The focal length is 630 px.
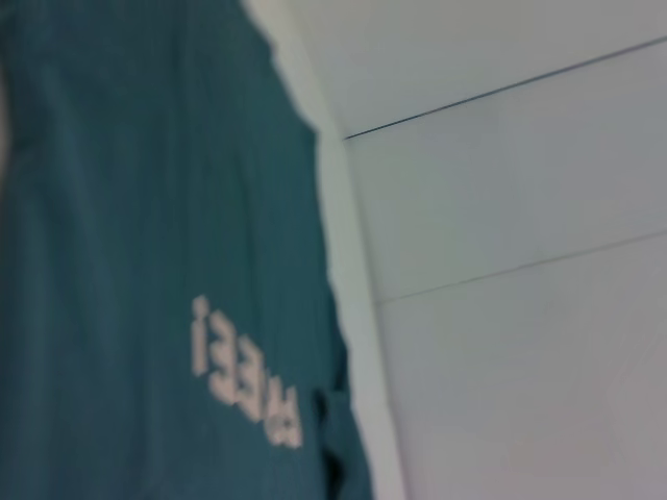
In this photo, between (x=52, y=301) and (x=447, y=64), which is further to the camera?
(x=447, y=64)

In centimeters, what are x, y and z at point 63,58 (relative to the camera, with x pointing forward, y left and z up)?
(29.2, 12.0, 8.9)

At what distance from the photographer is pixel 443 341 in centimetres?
101.7

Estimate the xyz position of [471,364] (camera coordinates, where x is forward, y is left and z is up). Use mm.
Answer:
(985, -223, -170)

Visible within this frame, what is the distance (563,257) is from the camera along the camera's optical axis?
3.359 feet

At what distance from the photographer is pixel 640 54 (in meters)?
1.153

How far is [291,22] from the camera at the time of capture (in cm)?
101.5

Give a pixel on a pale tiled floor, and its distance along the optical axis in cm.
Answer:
(520, 261), 104.2 cm

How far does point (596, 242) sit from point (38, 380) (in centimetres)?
96.1

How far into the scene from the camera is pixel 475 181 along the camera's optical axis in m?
1.146

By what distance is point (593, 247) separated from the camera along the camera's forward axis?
3.328 feet

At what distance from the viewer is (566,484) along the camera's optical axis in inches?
33.79

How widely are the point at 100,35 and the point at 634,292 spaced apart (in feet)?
2.828

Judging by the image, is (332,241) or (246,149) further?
(332,241)

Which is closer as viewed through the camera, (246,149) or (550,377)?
(246,149)

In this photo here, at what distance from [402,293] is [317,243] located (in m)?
0.379

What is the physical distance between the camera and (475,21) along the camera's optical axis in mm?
1094

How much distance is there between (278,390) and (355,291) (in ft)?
1.592
